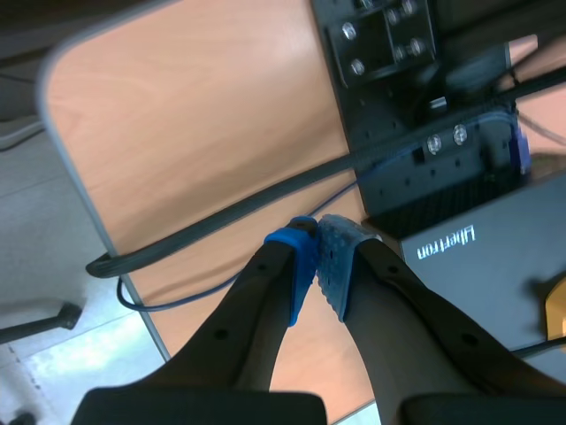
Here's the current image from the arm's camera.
Input: Which one's nearer, the surface at (37, 319) or the surface at (36, 35)?
(A) the surface at (36, 35)
(B) the surface at (37, 319)
Output: A
Input: Is the surface at (529, 189) more in the foreground than the surface at (445, 350)?
(A) No
(B) Yes
Output: A
Input: Find the distance between the surface at (149, 33) and the camera.
(A) 16.0 cm
(B) 28.5 cm
Output: B
Input: distance from camera to the surface at (183, 173)?
(A) 31.8 cm
(B) 12.8 cm
(C) 8.1 cm
(D) 20.2 cm
Output: A
Input: Depth estimate for the surface at (219, 166), please.
(A) 32.4 cm
(B) 256.2 cm
(C) 128.6 cm
(D) 64.6 cm
Output: A
